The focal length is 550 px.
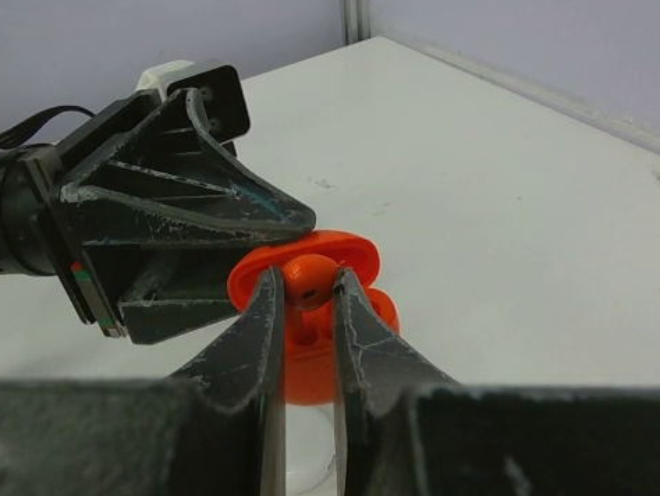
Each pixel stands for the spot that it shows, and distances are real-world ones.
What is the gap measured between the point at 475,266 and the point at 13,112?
548 millimetres

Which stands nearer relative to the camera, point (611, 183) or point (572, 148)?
point (611, 183)

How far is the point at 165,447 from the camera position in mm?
36

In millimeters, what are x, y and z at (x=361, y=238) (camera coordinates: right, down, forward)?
(9, -3, 165)

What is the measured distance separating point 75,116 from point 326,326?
0.610 m

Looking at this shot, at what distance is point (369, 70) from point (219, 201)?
552mm

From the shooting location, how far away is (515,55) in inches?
23.23

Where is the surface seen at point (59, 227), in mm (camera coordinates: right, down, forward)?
(-94, -7, 186)

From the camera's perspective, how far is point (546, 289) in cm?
38.5

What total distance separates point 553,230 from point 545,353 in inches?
4.86

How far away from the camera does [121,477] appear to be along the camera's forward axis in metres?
0.032

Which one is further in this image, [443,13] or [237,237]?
[443,13]

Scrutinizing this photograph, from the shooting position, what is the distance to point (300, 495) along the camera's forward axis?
290 mm

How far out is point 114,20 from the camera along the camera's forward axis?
619 mm

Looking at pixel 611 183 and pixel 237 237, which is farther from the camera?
pixel 611 183

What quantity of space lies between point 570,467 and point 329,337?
0.127 m

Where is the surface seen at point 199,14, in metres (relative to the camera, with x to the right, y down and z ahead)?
(-0.165, -0.295, 0.668)

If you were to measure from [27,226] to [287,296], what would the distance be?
0.130 metres

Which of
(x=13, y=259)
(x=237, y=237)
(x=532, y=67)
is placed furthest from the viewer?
(x=532, y=67)

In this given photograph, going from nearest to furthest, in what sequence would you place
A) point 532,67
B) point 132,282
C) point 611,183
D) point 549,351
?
point 132,282 → point 549,351 → point 611,183 → point 532,67

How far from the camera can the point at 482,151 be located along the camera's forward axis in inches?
20.66

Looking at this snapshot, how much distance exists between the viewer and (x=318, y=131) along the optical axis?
0.578 metres

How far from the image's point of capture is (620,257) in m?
0.404
